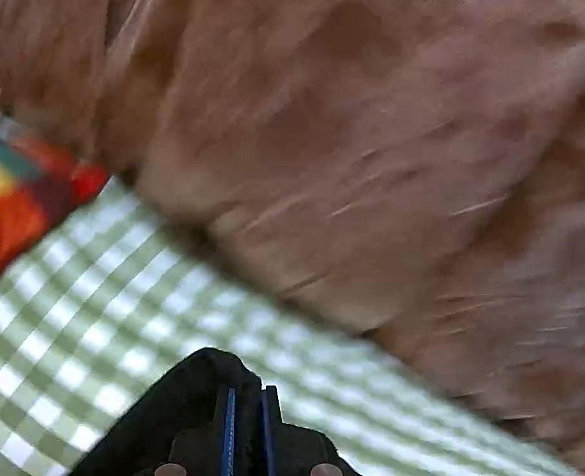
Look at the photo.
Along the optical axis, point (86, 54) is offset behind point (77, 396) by 0.05m.
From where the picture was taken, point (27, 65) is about 0.25m away.
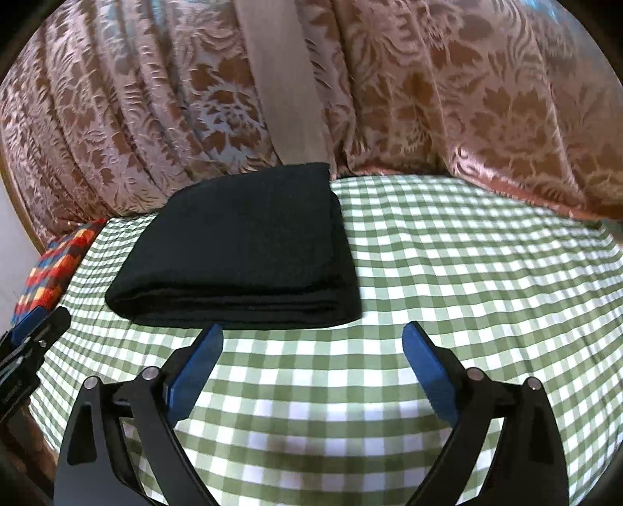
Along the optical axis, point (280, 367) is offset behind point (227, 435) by 0.05m.
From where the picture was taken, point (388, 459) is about 0.12m away.
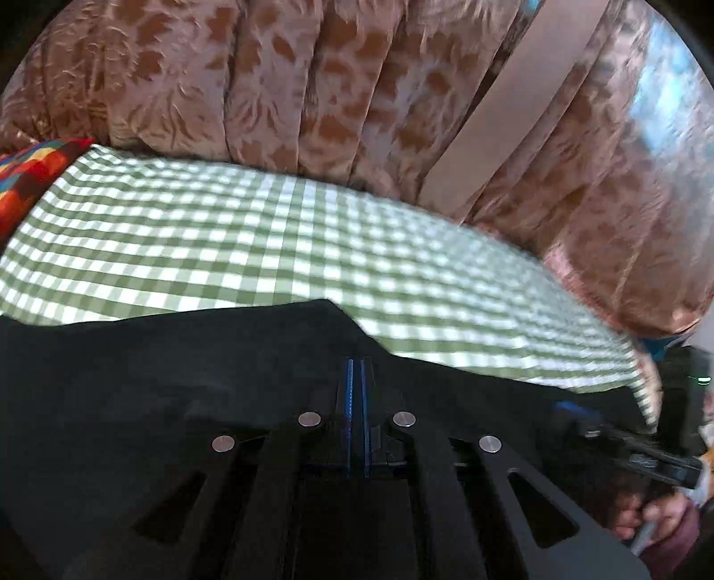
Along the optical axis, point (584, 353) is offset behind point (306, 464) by 0.31m.
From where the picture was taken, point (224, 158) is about 0.33m away.
